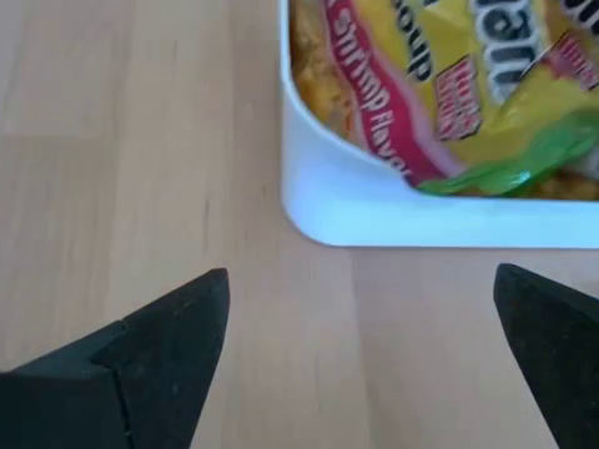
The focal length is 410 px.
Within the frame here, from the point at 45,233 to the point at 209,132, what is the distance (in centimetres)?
7.5

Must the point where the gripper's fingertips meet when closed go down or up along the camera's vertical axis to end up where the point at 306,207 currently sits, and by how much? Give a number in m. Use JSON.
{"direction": "up", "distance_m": 0.024}

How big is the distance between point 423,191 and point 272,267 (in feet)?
0.243

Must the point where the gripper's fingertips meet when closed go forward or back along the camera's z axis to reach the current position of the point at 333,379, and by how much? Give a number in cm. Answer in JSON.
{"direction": "forward", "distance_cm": 4.1}

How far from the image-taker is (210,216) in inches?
6.58

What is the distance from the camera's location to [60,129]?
6.81 inches

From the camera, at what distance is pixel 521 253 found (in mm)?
180

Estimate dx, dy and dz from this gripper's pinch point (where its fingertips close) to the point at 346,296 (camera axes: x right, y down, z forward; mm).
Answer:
(3, 10, 53)

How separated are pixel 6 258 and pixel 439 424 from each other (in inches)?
6.65

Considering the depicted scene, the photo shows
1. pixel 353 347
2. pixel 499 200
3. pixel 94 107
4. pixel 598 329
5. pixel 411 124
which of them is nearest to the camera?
pixel 598 329

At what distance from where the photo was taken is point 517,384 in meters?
0.157

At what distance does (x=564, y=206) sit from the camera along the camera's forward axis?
12.7 cm

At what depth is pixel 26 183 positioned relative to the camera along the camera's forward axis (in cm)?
16.2

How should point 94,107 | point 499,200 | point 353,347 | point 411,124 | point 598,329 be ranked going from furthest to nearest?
1. point 94,107
2. point 353,347
3. point 499,200
4. point 411,124
5. point 598,329

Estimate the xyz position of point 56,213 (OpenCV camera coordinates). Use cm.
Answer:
(-9.2, -0.4, 15.9)

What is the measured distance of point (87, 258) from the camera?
15.4 cm

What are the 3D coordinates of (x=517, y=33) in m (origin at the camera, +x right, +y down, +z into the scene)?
(0.049, -0.043, 0.088)

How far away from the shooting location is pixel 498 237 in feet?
0.534

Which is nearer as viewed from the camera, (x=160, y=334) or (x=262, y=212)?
(x=160, y=334)

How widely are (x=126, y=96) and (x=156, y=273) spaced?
0.084 meters

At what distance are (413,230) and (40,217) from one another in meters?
0.141

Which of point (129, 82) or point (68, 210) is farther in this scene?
point (129, 82)

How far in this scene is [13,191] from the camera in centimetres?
16.0

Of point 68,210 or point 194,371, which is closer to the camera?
point 194,371

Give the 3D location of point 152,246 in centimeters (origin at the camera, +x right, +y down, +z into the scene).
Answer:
(-5.6, 0.8, 15.9)

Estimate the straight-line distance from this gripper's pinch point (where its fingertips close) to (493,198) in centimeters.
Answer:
5.3

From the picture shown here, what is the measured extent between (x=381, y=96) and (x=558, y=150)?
46mm
